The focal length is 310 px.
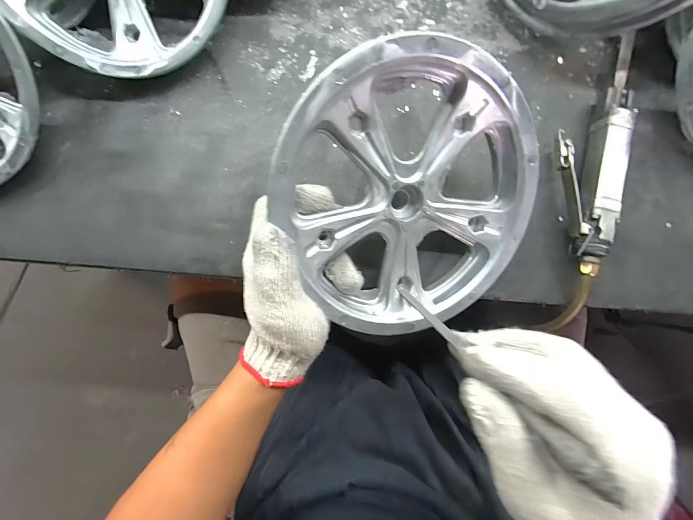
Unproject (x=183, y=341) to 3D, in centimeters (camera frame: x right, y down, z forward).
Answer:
(-22.7, 11.3, 43.4)

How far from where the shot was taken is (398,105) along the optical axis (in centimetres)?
31.6

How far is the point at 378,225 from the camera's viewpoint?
0.26m

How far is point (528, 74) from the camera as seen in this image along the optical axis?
1.028 feet

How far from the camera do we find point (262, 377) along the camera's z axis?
243 mm

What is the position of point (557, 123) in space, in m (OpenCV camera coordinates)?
(0.208, -0.134, 0.307)

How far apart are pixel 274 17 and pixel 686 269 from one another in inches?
18.78

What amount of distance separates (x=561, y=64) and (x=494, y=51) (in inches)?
2.66

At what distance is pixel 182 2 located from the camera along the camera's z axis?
328mm

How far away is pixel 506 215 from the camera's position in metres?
0.28

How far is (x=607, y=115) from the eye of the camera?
0.28 m

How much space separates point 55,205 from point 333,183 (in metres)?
0.29

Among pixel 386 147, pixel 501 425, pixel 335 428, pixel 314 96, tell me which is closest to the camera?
pixel 501 425

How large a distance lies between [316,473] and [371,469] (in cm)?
6.2

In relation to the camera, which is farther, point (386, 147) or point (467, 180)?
point (467, 180)

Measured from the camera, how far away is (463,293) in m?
0.28

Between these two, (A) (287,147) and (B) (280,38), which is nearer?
(A) (287,147)

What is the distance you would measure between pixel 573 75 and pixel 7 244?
0.59 m

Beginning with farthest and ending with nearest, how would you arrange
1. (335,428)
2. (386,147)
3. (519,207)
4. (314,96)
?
(335,428)
(519,207)
(386,147)
(314,96)

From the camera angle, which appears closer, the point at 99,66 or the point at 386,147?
the point at 386,147

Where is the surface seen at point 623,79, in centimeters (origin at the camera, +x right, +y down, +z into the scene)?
(25.9, -16.9, 29.2)

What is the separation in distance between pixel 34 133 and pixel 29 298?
1119 millimetres

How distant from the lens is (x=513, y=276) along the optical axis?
0.993 feet
